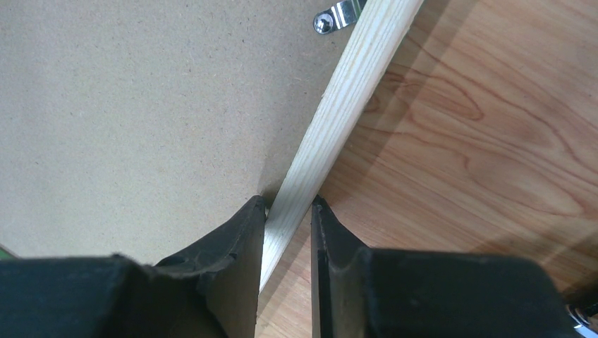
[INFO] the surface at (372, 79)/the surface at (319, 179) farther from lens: The surface at (319, 179)
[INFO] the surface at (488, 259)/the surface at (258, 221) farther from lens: The surface at (258, 221)
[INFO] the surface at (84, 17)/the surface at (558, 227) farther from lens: The surface at (84, 17)
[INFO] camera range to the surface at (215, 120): 6 inches
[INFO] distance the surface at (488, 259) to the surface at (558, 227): 5 inches
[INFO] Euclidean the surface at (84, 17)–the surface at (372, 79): 5 inches
